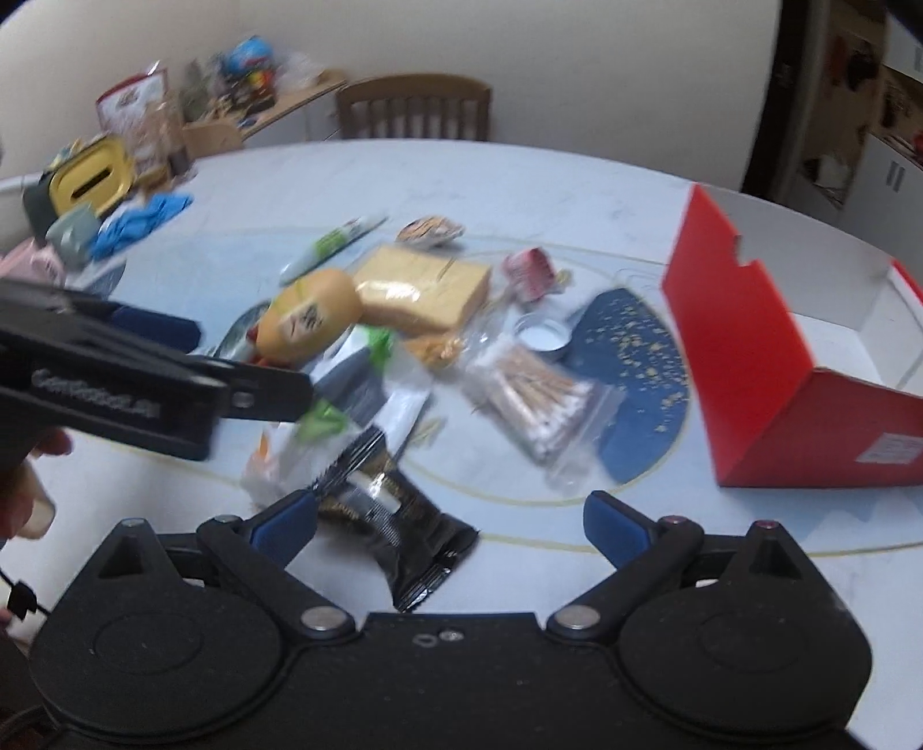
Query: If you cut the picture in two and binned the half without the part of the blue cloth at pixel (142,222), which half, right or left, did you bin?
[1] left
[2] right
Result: 2
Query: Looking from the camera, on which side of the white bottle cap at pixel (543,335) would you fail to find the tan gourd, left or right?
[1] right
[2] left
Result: 1
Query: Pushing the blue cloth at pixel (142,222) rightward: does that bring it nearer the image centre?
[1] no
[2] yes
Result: 2
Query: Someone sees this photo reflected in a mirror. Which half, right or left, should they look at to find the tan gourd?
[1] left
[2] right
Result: 2
